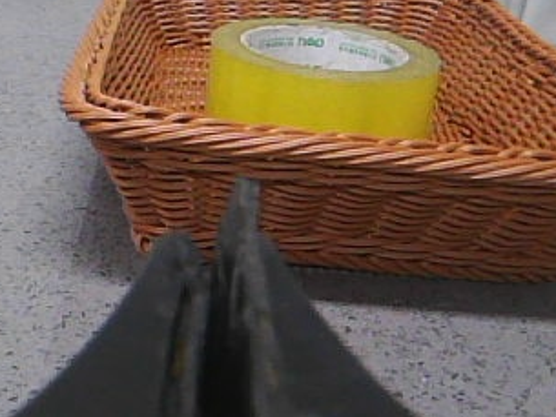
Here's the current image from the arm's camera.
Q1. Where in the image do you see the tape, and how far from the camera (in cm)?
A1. (323, 79), 38.4 centimetres

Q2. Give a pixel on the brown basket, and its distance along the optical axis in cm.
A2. (405, 190), 31.6 centimetres

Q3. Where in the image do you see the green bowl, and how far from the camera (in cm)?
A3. no green bowl in view

